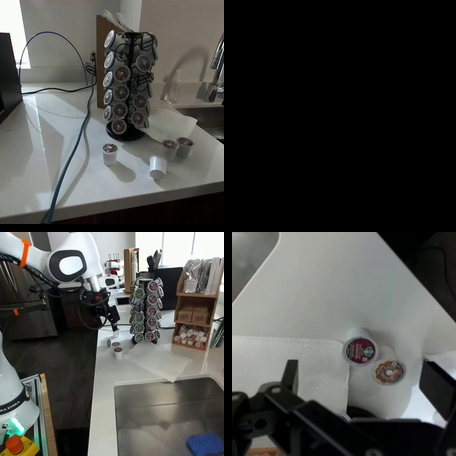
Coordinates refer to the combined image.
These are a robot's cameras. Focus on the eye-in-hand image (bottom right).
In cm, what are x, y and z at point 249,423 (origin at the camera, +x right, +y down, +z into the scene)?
(-4.5, 3.8, 10.4)

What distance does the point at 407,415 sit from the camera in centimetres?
43.2

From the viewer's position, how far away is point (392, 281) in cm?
32.1

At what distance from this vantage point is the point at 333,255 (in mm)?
303

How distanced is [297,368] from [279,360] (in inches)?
9.72

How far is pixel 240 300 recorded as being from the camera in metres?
0.329

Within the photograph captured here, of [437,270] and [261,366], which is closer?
[261,366]

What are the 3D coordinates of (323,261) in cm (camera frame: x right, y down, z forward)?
(-2.8, -11.1, 30.6)

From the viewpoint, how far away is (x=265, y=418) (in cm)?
11.0

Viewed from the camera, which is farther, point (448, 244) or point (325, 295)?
point (448, 244)

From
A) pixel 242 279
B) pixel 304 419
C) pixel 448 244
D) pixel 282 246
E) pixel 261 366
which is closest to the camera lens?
pixel 304 419

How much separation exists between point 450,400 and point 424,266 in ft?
3.585

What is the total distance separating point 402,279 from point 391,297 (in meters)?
0.028

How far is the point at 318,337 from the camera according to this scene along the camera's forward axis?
359 mm

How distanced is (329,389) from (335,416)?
1.028 feet

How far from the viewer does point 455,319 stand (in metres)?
1.222

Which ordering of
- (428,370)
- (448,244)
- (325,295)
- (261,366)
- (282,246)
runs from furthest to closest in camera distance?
1. (448,244)
2. (261,366)
3. (325,295)
4. (282,246)
5. (428,370)

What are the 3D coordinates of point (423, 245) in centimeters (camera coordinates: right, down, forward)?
(35.0, -43.7, 106.7)

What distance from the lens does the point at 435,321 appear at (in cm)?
35.0

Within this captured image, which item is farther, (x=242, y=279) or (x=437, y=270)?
(x=437, y=270)

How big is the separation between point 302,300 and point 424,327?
185 mm

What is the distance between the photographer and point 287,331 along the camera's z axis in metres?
0.354
